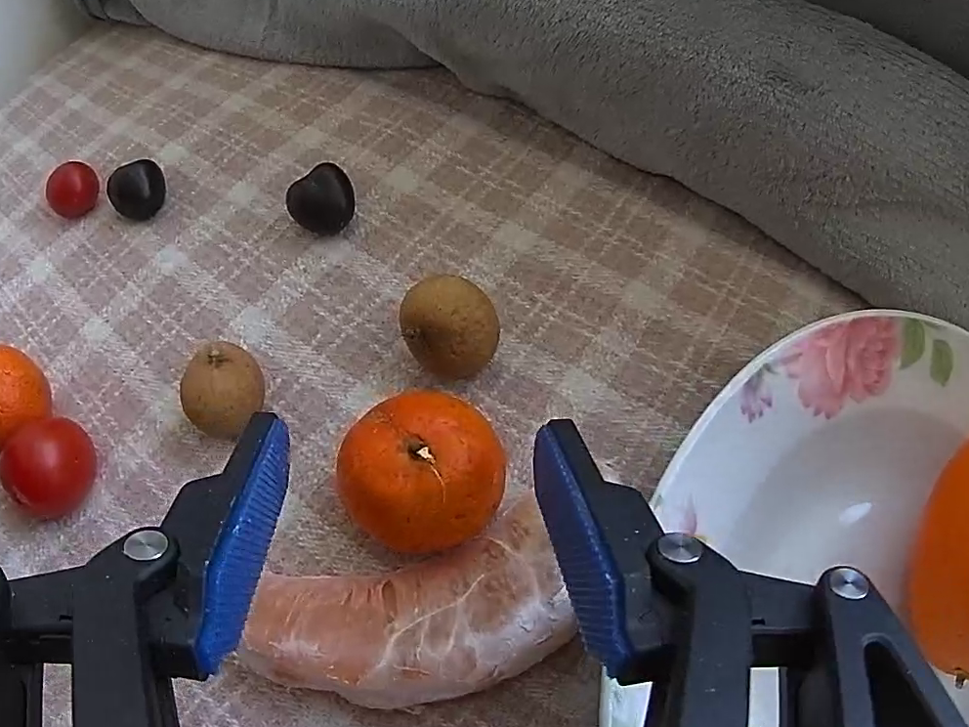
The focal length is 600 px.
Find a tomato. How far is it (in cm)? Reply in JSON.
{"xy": [46, 461], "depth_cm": 14.6}
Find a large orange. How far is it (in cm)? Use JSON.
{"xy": [420, 470], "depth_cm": 12.9}
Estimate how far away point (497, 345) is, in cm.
18.2
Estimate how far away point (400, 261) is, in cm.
20.3
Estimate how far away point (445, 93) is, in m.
0.25
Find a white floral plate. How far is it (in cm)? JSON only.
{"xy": [811, 465], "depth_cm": 13.0}
